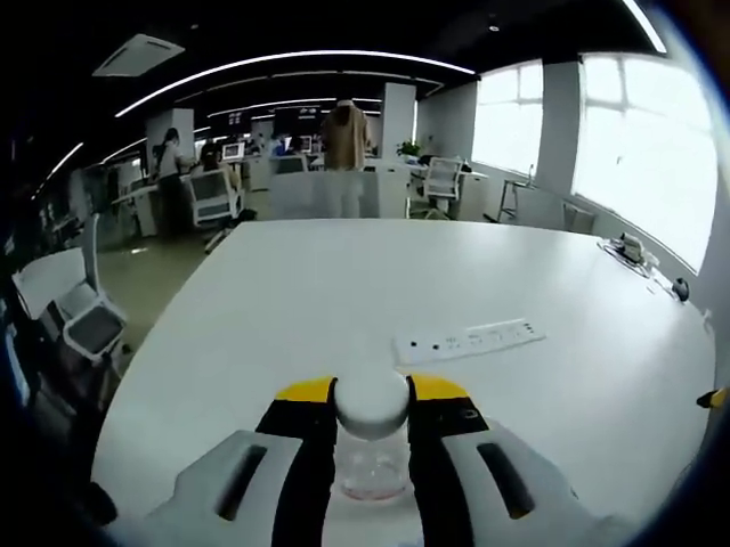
Q: Depth of the point at (486,79) from the viewer (m)?
A: 2.86 meters
Q: Is the point at (355,139) more remote from the camera than the point at (268,373)? (yes/no)
A: Yes
Q: how far between the point at (455,140) and the point at (378,406)
Measure in m.
A: 5.34 meters
Q: Tell me the distance from the viewpoint to the point at (378,406). Measure in m.
A: 0.08 meters
Q: Please tell me the depth of the point at (187,321) as seen from the camera. Measure in m.
A: 0.34 meters
Q: Say the depth of the point at (455,140). Measure in m.
A: 4.30 meters
